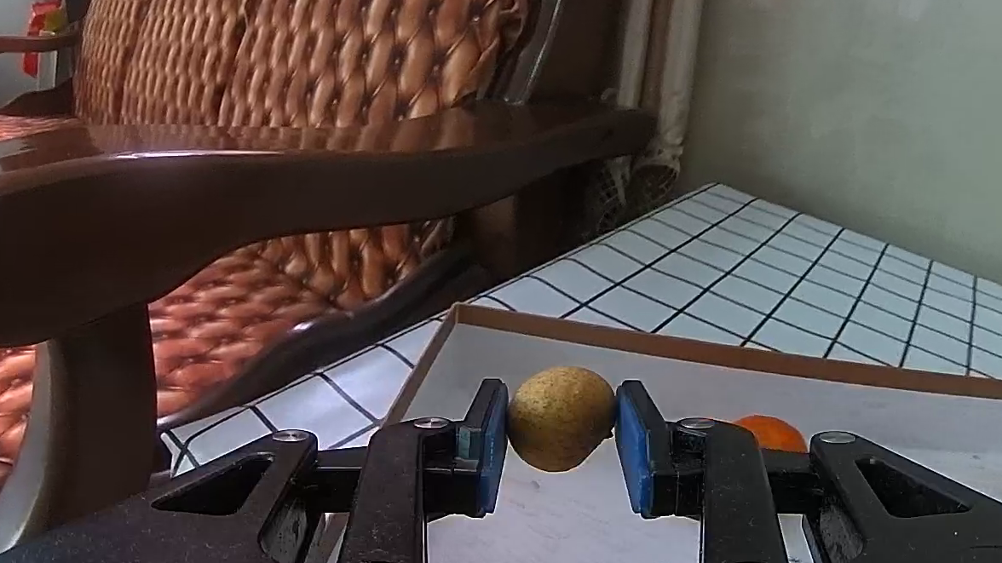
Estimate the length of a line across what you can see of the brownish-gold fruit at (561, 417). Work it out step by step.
Physical size ~ 2.3 cm
Opposite edges: (561, 367), (561, 470)
Apparent size = 470 - 367 = 103 px
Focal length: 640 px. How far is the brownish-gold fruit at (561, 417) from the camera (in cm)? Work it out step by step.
Distance from the camera = focal length * physical size / apparent size = 640 * 2.3 / 103 = 14.3 cm
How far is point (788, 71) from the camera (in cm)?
61.1
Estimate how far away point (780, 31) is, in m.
0.60
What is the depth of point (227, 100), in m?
0.80
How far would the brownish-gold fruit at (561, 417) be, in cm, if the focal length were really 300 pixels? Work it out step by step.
Distance from the camera = focal length * physical size / apparent size = 300 * 2.3 / 103 = 6.7 cm
